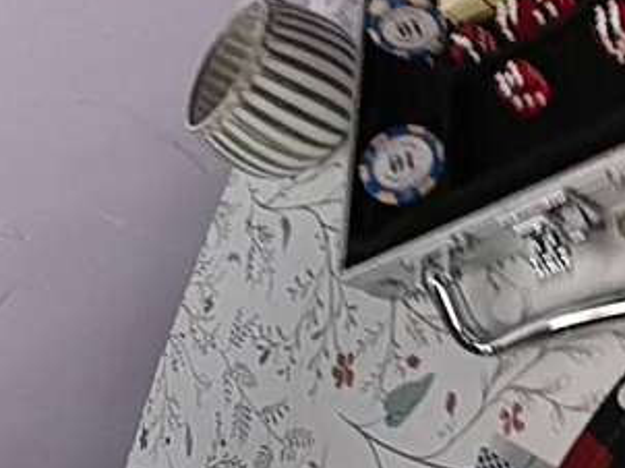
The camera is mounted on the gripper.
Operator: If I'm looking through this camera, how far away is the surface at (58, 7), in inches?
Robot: 20.3 inches.
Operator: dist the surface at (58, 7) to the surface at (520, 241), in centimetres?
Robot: 42.8 centimetres.
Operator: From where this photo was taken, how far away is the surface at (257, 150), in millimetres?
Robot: 379 millimetres.
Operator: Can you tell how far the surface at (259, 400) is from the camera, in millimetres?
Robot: 386 millimetres.
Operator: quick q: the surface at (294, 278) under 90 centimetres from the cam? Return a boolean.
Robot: True
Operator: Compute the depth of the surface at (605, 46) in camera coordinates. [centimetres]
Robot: 23.9 centimetres.
